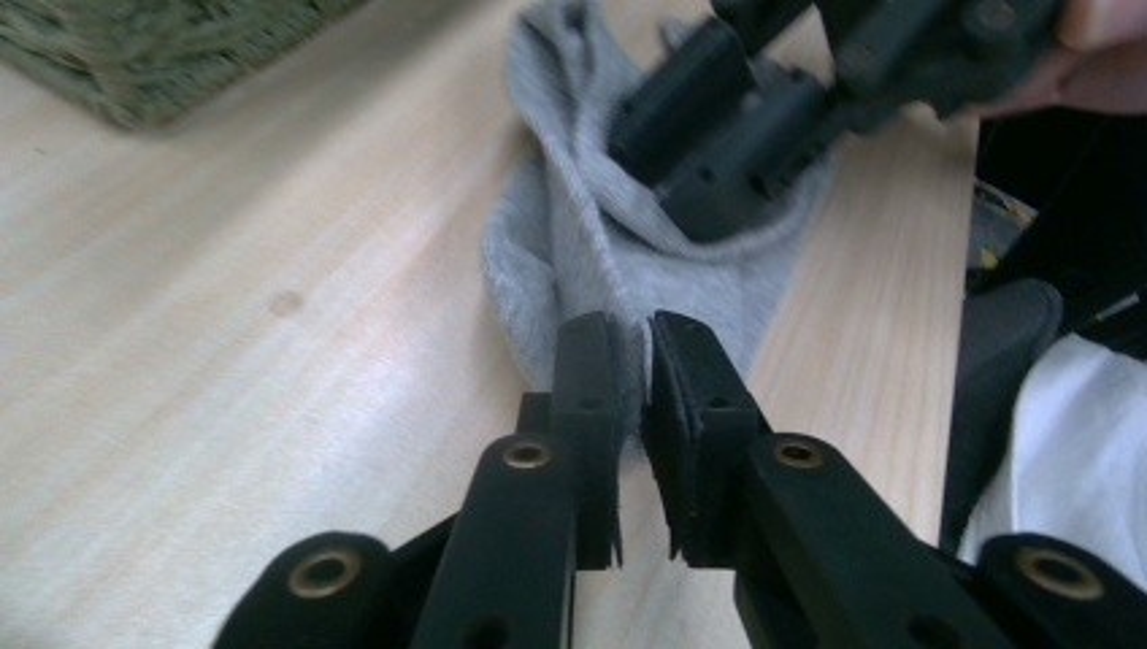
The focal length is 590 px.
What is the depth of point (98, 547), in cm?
9.2
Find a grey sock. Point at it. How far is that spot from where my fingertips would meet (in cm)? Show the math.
Where the fingertips would meet: at (624, 363), depth ≈ 11.4 cm
Grey sock: at (588, 250), depth ≈ 11.0 cm
Ahead = object depth - fingertip depth = 11.0 - 11.4 = -0.4 cm
Right of the fingertips ≈ -0.7 cm
Down from the fingertips ≈ -2.1 cm
Straight-line distance = sqrt(ahead^2 + right^2 + down^2) = sqrt((-0.4)^2 + (-0.7)^2 + (-2.1)^2) = 2.2 cm
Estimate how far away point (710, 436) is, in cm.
6.7
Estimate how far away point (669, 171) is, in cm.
14.8
